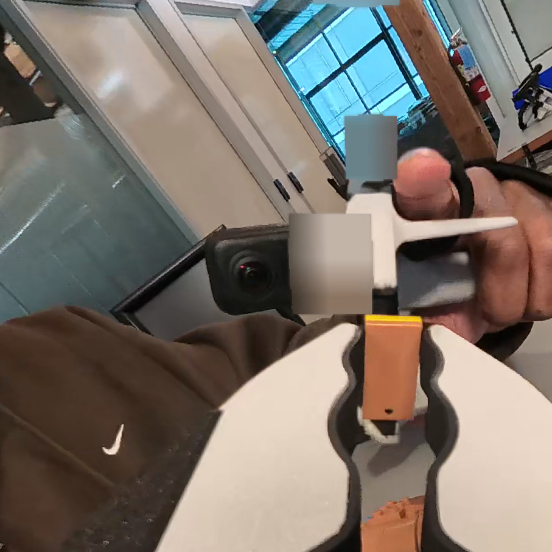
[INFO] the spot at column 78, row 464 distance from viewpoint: 34.9 centimetres
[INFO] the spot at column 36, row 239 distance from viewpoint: 225.8 centimetres
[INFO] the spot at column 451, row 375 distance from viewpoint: 9.8 centimetres
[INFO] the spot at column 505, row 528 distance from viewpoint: 6.1 centimetres
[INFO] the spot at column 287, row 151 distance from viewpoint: 406.3 centimetres
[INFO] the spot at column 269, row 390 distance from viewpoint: 10.0 centimetres
